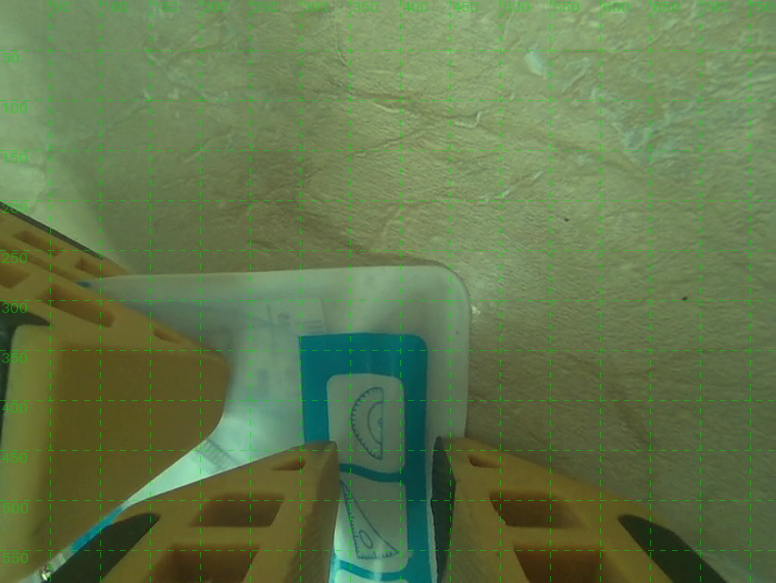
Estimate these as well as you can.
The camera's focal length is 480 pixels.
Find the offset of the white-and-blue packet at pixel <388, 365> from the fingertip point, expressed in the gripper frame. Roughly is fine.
left 0mm, up 18mm and forward 6mm
